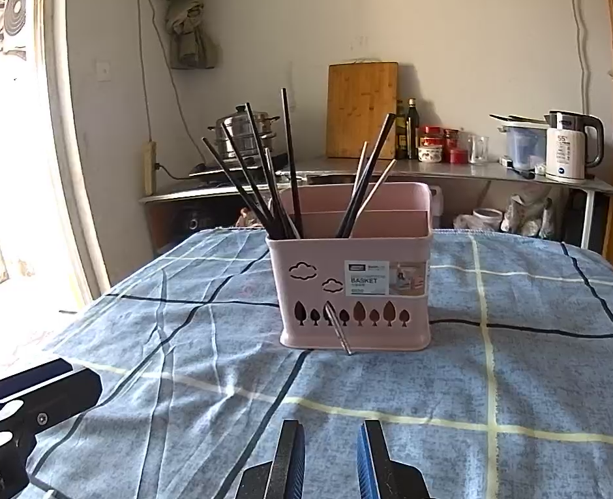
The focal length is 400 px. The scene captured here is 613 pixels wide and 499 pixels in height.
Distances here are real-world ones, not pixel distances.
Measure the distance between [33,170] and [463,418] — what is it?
178.1 cm

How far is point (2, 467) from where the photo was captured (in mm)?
82

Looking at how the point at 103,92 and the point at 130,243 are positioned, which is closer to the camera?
the point at 103,92

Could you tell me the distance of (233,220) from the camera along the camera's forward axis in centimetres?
169.5

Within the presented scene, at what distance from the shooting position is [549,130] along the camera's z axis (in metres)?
1.127

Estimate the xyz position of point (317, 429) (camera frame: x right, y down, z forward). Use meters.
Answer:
(0.007, 0.130, 0.271)

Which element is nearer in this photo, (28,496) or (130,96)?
(28,496)

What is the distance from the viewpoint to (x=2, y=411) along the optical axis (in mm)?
110

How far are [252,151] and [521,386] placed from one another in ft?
4.834

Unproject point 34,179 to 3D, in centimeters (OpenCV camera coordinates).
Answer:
(-114.9, -35.9, 142.0)

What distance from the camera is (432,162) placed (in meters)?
1.519

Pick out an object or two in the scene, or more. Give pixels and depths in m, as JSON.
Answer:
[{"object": "pink utensil basket", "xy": [353, 292], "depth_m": 0.357}, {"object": "blue checked cloth", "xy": [557, 385], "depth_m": 0.271}, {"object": "thin metal utensil", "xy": [340, 333], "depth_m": 0.366}, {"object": "kettle", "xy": [571, 145], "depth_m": 1.061}]

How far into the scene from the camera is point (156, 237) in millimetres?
1748

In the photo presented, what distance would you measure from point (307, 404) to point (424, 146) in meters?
1.462

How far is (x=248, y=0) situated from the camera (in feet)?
5.576

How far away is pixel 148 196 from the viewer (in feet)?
5.383

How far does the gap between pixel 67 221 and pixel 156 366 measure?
4.396ft

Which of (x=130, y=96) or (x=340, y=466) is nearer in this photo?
(x=340, y=466)
